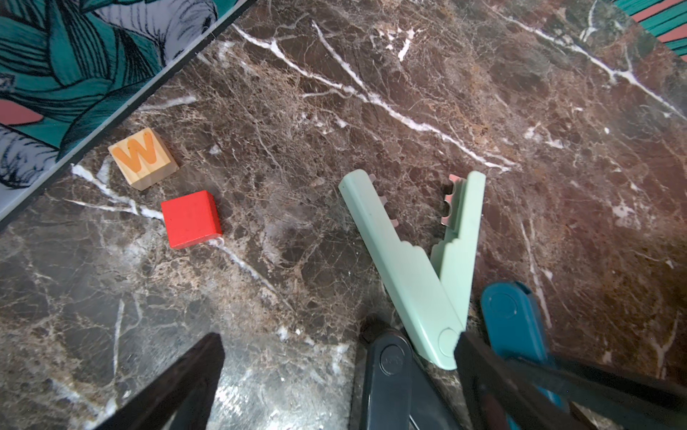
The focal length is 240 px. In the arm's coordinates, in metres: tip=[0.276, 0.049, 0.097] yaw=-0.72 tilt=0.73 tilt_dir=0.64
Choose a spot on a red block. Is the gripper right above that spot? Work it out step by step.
Red block: pixel (191, 220)
Where the gripper would land: (316, 311)
Offset right in the image ≈ -0.085 m
Offset up in the image ≈ 0.058 m
Image right, in the arm's axes = (cos(yaw), sin(yaw)) = (cos(-0.72), sin(-0.72)) = (0.752, -0.659)
Image up, in the arm's axes = (-sin(yaw), cos(yaw)) = (0.659, 0.752)
Move = offset right × image right + offset up × image up = -0.085 × (0.752, -0.659) + 0.058 × (0.659, 0.752) = (-0.026, 0.100) m
New position = tip + move = (0.276, 0.049) + (-0.026, 0.100) = (0.250, 0.149) m
Distance to move = √((-0.026)² + 0.100²) = 0.103 m
Lined up (within 0.02 m)? 0.103 ≥ 0.02, so no
